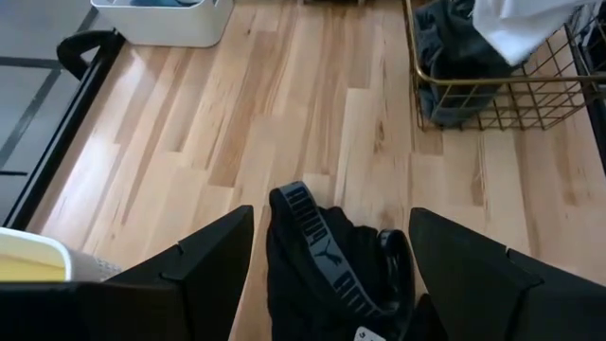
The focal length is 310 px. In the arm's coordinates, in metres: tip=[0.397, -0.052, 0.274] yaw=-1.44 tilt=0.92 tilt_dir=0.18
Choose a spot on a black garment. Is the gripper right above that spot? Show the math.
Black garment: at (312, 316)
Spot straight below the gripper: (331, 315)
Gap right in the picture ≈ -0.018 m
Gap up in the picture ≈ 0.000 m
Picture right, in the arm's axes = (cos(yaw), sin(yaw)) = (cos(-1.44), sin(-1.44)) = (0.130, -0.991)
Picture up, in the arm's axes = (-sin(yaw), cos(yaw)) = (0.991, 0.130)
Move = gap right * picture right + gap up * picture up = -0.018 * (0.130, -0.991) + 0.000 * (0.991, 0.130) = (-0.002, 0.018) m
Goal = tip + move = (0.397, -0.052) + (-0.002, 0.018) = (0.395, -0.034) m
Length of the move = sqrt((-0.002)^2 + 0.018^2) = 0.018 m
Lined up (within 0.02 m)? 0.018 < 0.02, so yes
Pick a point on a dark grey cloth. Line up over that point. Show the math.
Dark grey cloth: at (457, 56)
Spot straight below the gripper: (331, 315)
Gap right in the picture ≈ 0.167 m
Gap up in the picture ≈ 0.278 m
Picture right, in the arm's axes = (cos(yaw), sin(yaw)) = (cos(-1.44), sin(-1.44)) = (0.130, -0.991)
Picture up, in the arm's axes = (-sin(yaw), cos(yaw)) = (0.991, 0.130)
Move = gap right * picture right + gap up * picture up = 0.167 * (0.130, -0.991) + 0.278 * (0.991, 0.130) = (0.297, -0.129) m
Goal = tip + move = (0.397, -0.052) + (0.297, -0.129) = (0.694, -0.181) m
Length of the move = sqrt(0.297^2 + (-0.129)^2) = 0.324 m
Lined up before moving (within 0.02 m)? 0.324 >= 0.02, so no
